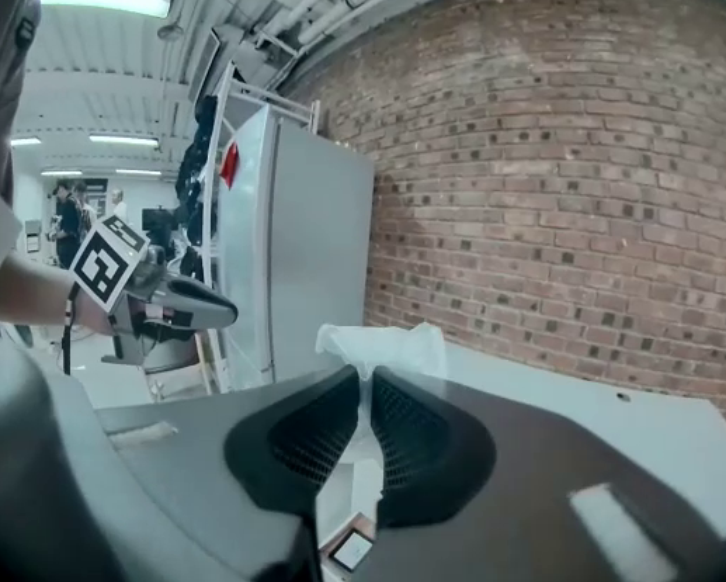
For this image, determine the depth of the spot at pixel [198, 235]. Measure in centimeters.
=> It's about 95.0 cm away.
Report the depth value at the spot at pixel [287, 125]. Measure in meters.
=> Maybe 0.516 m.
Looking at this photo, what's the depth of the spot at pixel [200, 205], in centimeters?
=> Estimated at 93.8 cm.
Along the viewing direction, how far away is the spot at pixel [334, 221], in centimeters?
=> 77.7 cm or so.
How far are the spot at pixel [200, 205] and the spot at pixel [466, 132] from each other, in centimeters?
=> It's about 133.8 cm.
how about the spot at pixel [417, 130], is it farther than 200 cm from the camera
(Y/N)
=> N
